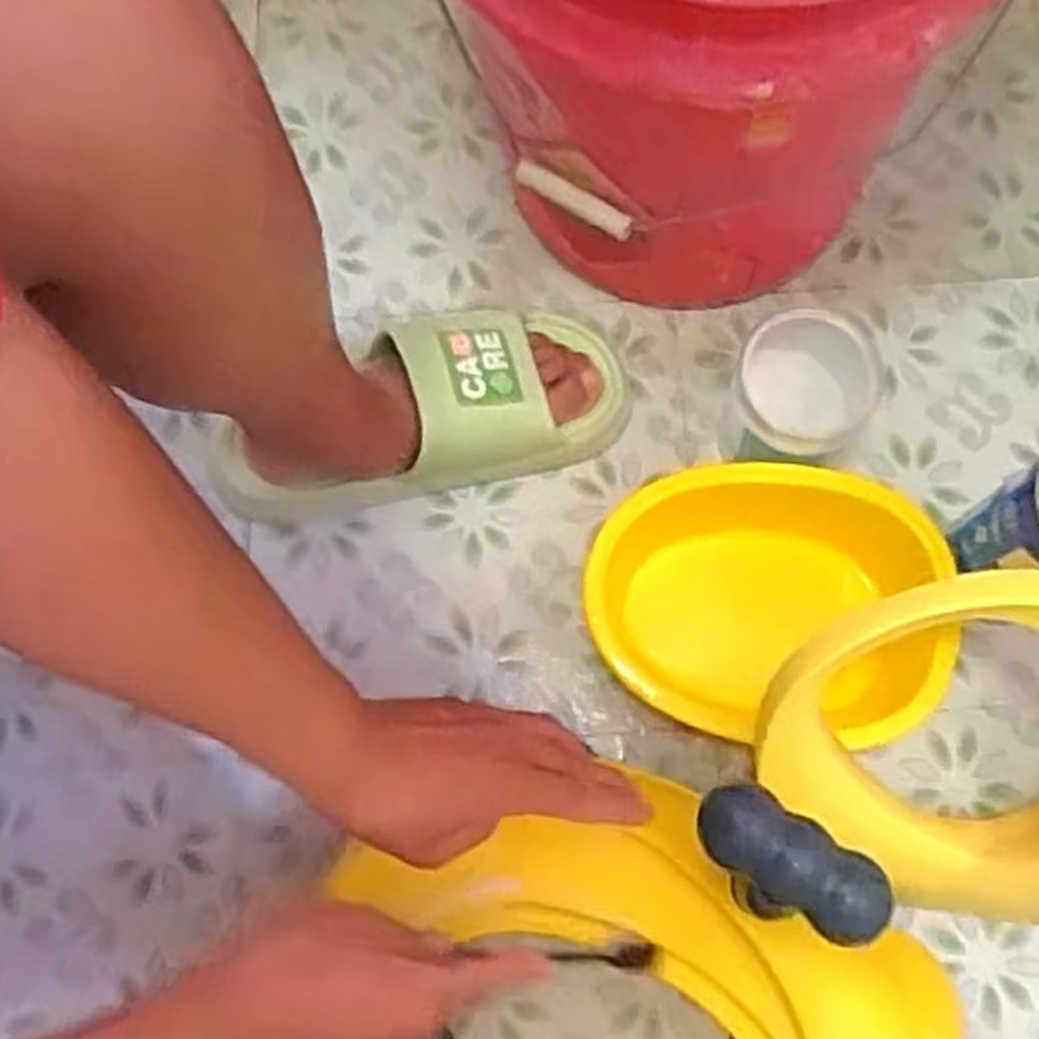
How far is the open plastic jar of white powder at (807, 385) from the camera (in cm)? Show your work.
Edge pixels: (809, 308), (809, 463)
Real size ≈ 9.8 cm
Size in pixels = 463 − 308 = 155 px
Focal length ≈ 1060 px
Depth = focal length × real size ÷ size in pixels = 1060 × 9.8 ÷ 155 = 67.0 cm
